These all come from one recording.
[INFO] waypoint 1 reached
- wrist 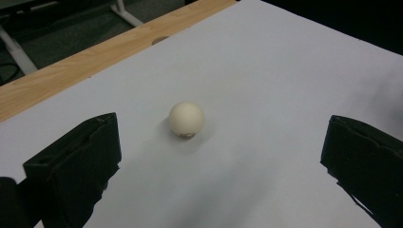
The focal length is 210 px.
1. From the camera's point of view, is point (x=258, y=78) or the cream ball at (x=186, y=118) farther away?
Point (x=258, y=78).
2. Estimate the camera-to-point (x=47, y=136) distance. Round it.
23 centimetres.
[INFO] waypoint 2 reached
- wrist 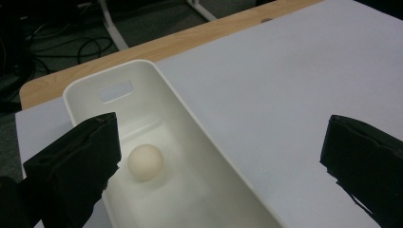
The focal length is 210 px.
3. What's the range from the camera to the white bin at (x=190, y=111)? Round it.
19 centimetres.
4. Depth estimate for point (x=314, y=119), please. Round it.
31 centimetres.
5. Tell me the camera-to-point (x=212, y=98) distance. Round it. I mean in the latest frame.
33 centimetres.
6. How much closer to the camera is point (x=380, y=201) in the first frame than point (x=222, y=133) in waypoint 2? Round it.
23 centimetres.
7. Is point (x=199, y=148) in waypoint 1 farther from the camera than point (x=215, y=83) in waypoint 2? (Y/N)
N.
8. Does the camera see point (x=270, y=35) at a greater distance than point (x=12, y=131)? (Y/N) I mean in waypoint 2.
N.
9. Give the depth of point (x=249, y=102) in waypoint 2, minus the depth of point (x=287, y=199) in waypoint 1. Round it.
13 centimetres.
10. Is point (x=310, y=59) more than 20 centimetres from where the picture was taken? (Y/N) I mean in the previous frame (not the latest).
Y.
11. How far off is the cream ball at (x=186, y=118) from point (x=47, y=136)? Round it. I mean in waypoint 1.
16 centimetres.
